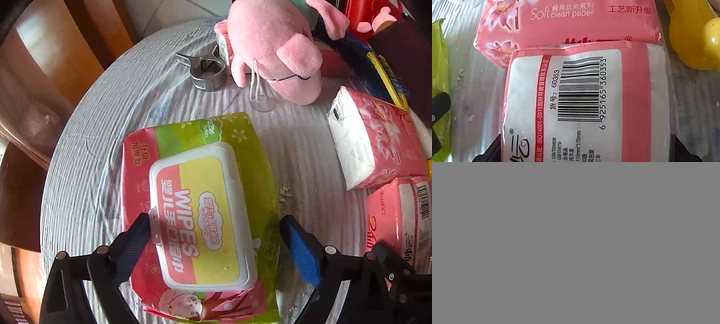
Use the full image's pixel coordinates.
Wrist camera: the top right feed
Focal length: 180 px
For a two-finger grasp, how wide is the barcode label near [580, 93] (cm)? Just about 2.1 centimeters.
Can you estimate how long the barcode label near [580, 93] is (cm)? It comes to about 3.1 centimeters.
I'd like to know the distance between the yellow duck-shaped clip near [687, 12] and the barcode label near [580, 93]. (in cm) Straight line: 9.1 centimeters.
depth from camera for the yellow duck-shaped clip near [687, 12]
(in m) The camera is 0.103 meters from the yellow duck-shaped clip near [687, 12].
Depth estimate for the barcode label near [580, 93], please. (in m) Around 0.086 meters.
